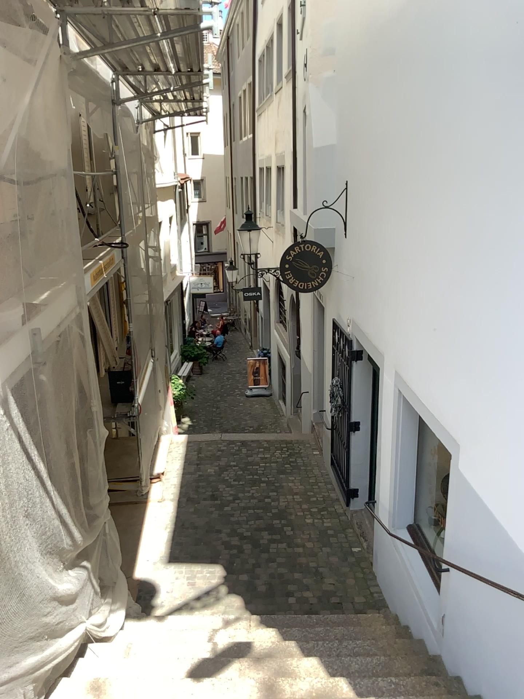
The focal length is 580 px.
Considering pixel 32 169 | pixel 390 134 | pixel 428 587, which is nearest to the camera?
pixel 32 169

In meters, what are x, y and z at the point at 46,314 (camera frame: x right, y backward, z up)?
(-1.21, -3.24, 0.19)

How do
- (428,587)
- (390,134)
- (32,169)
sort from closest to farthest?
(32,169)
(428,587)
(390,134)

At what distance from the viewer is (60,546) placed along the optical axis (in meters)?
3.23

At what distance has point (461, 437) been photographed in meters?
3.25

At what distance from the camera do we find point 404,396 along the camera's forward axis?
14.8 feet

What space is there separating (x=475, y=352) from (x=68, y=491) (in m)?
2.45

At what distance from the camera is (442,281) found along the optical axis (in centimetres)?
346

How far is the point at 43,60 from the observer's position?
2822 mm

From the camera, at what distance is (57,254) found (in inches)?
138

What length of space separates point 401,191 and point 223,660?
11.2 feet

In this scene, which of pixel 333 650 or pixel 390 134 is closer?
pixel 333 650

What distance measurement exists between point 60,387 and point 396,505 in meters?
2.95

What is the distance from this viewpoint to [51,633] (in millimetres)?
3168

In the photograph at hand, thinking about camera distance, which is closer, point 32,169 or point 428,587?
point 32,169

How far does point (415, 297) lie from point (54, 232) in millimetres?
2360

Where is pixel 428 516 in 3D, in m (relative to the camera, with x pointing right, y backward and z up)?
(1.26, -4.41, -1.28)

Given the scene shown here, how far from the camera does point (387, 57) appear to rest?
4344mm

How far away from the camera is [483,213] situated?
2879 mm

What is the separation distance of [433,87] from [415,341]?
1610 mm

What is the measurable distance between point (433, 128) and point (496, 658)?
2921 mm

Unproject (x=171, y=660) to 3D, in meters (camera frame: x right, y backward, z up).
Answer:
(-0.59, -3.76, -2.03)
